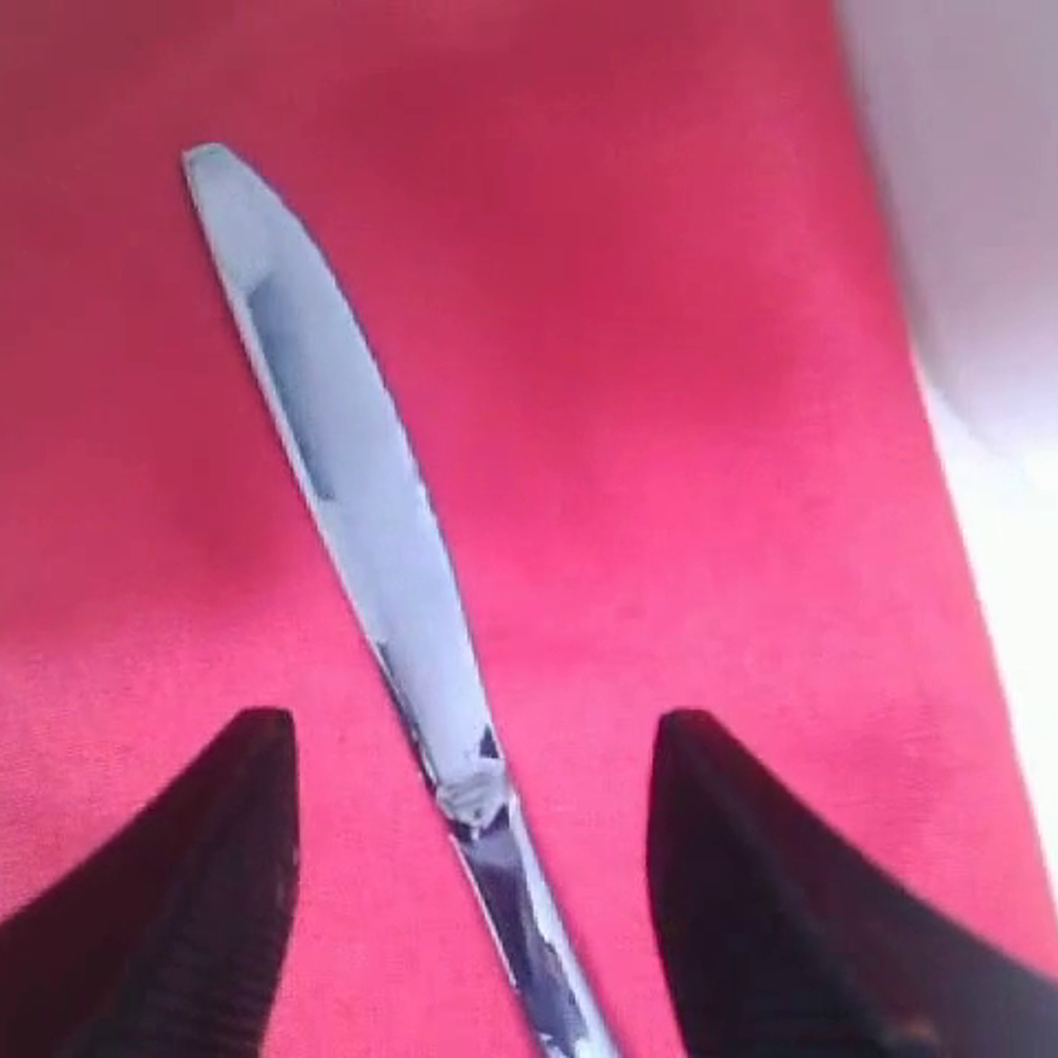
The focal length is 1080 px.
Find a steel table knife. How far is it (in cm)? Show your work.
Location: (344, 474)
Edge pixels: (359, 621), (455, 582)
Span in the image = sqrt((455 - 359)**2 + (621 - 582)**2) = 104 px
Actual span ~ 1.4 cm
Distance = focal length * actual span / span in the image = 1080 * 1.4 / 104 = 14.5 cm
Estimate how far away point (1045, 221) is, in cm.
13.9
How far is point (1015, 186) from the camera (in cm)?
14.3
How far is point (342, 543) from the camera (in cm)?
14.9
